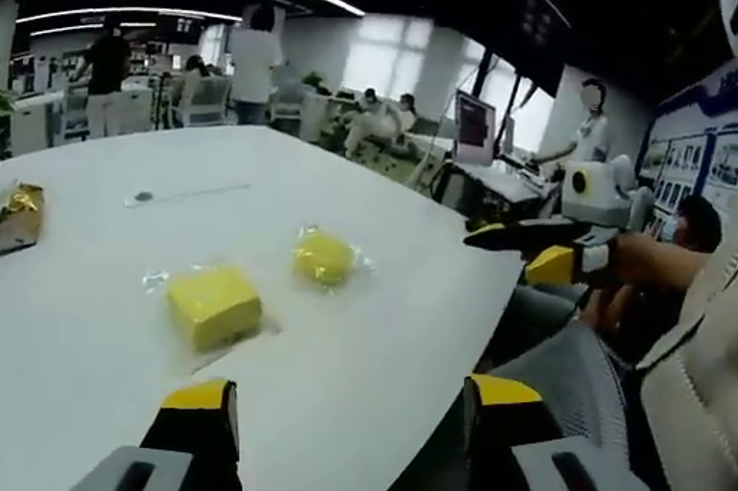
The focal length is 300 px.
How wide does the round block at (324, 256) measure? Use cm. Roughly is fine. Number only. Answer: 9
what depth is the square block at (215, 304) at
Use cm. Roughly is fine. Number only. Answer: 28
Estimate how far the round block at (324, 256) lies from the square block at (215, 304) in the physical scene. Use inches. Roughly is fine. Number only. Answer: 7
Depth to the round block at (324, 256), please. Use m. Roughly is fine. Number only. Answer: 0.41
